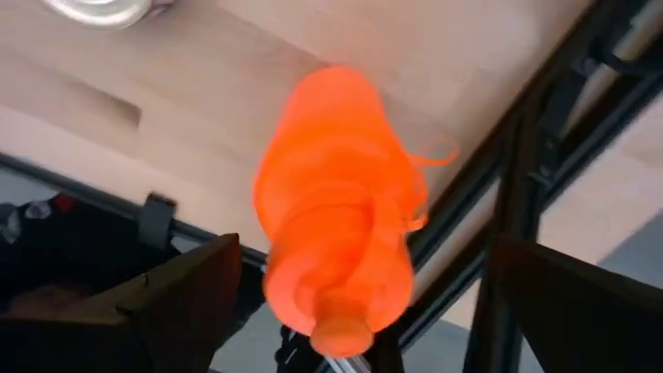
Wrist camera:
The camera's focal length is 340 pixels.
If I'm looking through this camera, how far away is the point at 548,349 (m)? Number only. 0.082
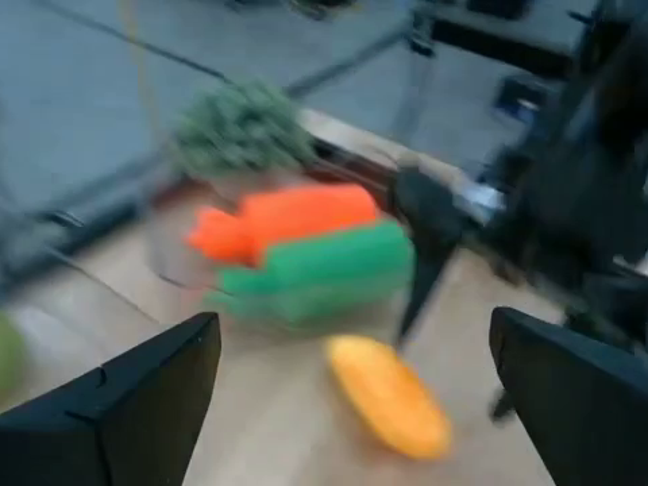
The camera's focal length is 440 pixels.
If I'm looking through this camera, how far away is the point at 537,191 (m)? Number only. 0.231
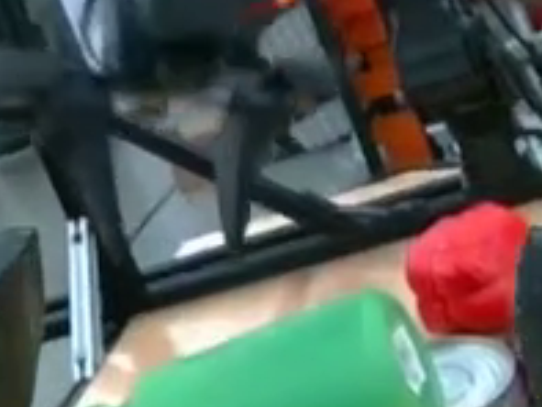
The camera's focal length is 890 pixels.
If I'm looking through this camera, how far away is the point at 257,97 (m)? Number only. 0.448
